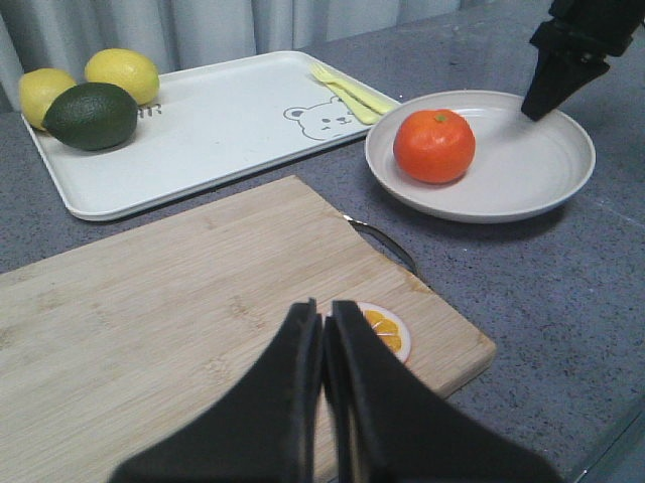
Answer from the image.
Operator: From the camera's point of view, is point (616, 411) more than 18 centimetres away? (yes/no)
Robot: Yes
Operator: Point (550, 113) and point (337, 122): which one is nearer to the camera?
Robot: Point (550, 113)
Operator: Could you check which is nearer to the camera, point (2, 93) or point (403, 413)?
Robot: Point (403, 413)
Operator: Camera-wise, point (573, 157) or point (457, 16), which is closer?
Robot: Point (573, 157)
